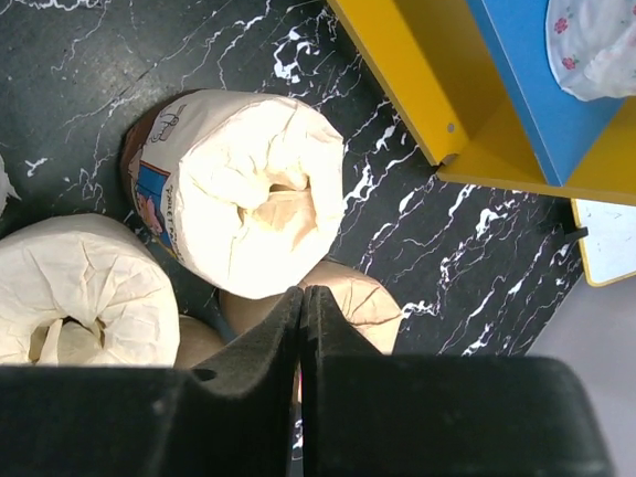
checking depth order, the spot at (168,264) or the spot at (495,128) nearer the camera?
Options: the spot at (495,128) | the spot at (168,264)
the spot at (168,264)
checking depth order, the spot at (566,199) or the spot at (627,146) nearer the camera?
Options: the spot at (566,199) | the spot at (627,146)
the spot at (627,146)
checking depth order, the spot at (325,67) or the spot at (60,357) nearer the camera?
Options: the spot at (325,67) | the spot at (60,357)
the spot at (60,357)
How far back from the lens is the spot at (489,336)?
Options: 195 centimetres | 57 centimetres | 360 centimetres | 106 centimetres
57 centimetres
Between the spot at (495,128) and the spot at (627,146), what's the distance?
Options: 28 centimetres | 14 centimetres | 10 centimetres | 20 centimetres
14 centimetres
